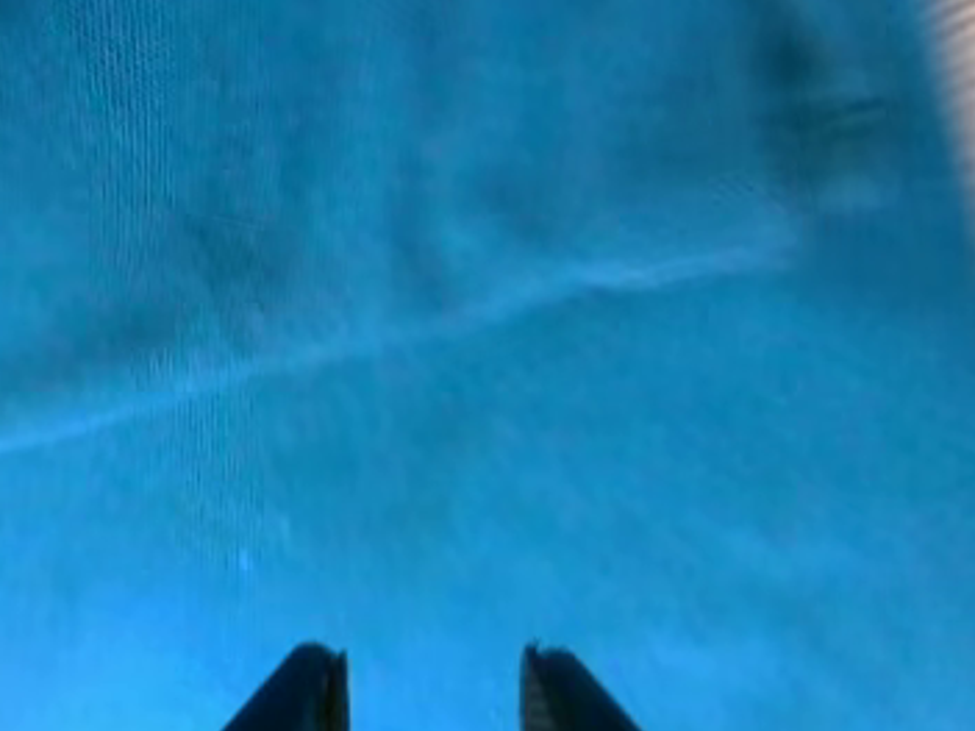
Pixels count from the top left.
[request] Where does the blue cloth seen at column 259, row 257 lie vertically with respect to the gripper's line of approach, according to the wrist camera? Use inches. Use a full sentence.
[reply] Relative to where the jaws point in the wrist view, the blue cloth seen at column 259, row 257 is 1.0 inches up.
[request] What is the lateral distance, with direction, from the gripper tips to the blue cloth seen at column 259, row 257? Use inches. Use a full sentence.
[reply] Measured sideways from the fingers, the position of the blue cloth seen at column 259, row 257 is 1.1 inches left.
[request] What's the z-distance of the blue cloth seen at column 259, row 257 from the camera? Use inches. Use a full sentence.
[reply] The distance between the lens and the blue cloth seen at column 259, row 257 is 5.7 inches.
